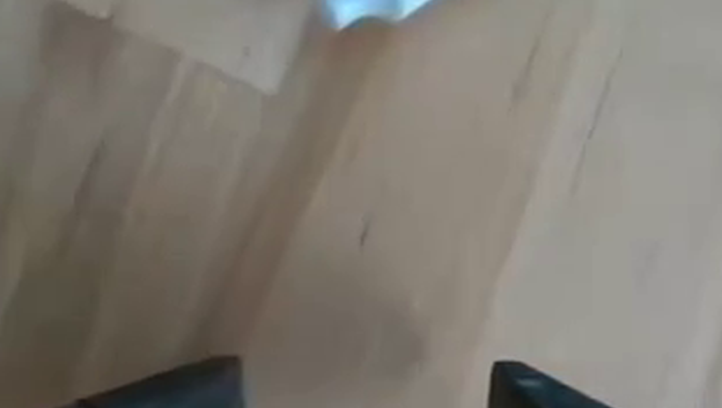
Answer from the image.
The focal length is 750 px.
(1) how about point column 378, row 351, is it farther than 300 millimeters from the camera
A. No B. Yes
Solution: A. No
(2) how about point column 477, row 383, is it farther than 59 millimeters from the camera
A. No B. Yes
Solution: B. Yes
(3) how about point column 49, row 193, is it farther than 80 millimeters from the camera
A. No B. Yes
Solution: B. Yes
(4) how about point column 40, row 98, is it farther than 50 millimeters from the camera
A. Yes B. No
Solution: A. Yes
